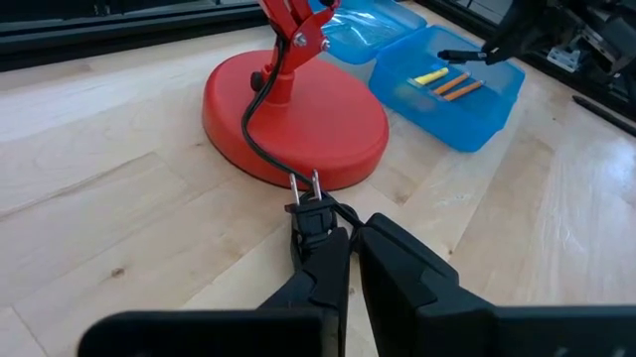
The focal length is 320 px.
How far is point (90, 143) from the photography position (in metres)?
0.195

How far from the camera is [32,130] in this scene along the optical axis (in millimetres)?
189

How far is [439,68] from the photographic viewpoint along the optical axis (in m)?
0.431

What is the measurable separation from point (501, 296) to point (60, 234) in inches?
10.12

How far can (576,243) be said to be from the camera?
0.270 m

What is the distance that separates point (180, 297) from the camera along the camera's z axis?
0.153m

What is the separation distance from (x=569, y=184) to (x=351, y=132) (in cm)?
25.8

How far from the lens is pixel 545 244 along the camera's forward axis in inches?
10.10

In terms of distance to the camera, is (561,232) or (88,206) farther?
(561,232)

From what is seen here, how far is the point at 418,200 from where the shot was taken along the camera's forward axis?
248mm

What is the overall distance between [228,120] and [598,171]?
1.381 feet

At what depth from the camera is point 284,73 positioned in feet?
0.707

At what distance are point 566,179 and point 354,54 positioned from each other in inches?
10.26

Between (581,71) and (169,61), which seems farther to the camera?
(581,71)

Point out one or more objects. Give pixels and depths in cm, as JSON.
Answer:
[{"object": "desk", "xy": [99, 228], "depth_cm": 16.3}]

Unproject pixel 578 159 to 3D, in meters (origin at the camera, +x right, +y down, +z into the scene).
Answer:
(0.308, -0.027, 0.379)

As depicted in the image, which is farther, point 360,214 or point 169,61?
point 169,61

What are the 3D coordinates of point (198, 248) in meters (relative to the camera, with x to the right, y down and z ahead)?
(-0.065, 0.036, 0.171)
